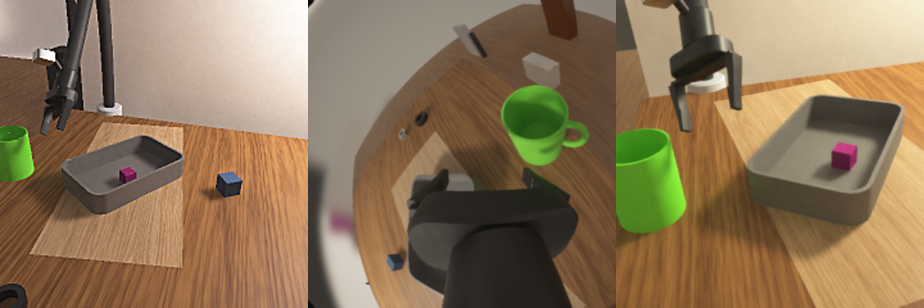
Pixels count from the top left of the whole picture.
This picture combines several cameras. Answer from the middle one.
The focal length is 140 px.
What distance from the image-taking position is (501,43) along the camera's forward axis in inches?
76.47

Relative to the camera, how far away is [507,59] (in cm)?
168.7

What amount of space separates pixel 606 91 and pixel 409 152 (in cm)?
186.6

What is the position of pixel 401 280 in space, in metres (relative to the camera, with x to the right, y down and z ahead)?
(-0.219, 0.423, 0.296)

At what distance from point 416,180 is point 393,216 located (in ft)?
0.72

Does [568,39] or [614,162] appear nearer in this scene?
[614,162]

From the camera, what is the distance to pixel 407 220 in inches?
13.94

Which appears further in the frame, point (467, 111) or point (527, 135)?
point (467, 111)

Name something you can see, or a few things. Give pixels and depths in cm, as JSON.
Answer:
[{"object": "nut", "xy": [404, 135], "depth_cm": 48.2}, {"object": "mug", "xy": [539, 122], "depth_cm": 23.5}, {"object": "cube", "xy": [395, 261], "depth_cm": 29.0}]

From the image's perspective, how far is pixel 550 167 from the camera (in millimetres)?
204

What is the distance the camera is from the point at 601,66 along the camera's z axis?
82.0cm

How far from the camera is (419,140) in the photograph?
0.43 metres

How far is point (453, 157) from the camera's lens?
13.03 inches

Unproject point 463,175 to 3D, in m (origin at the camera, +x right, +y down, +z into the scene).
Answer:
(0.002, 0.037, 0.238)

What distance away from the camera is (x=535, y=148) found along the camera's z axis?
0.15 meters

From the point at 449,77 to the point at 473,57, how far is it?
2.34m

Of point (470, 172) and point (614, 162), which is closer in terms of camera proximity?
point (470, 172)

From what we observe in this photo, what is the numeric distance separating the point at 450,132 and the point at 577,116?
129.4 cm
